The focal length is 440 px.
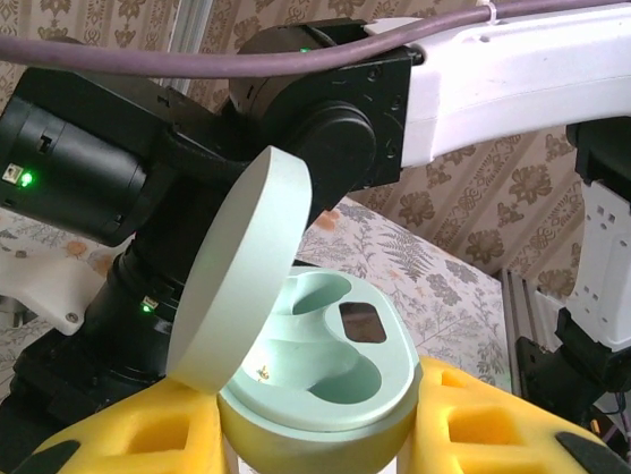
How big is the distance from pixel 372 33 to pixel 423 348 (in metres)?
0.409

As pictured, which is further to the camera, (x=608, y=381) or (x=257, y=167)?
(x=608, y=381)

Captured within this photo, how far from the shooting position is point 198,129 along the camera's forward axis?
182mm

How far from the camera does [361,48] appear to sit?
0.541 ft

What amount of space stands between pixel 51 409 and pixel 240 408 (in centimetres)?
16.9

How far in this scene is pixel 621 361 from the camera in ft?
1.476

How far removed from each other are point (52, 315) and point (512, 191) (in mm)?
729

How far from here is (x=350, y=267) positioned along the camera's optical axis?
0.603m

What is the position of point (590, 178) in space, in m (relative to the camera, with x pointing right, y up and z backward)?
(0.209, 0.044, -0.336)

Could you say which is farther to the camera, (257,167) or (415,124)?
(415,124)

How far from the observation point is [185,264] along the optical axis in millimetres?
200

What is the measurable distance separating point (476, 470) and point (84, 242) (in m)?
0.454

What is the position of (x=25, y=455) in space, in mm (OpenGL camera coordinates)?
(-138, -104, -209)

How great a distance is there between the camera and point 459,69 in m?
0.186

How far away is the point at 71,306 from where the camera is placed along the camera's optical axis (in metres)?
0.220

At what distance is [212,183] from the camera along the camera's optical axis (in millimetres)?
181
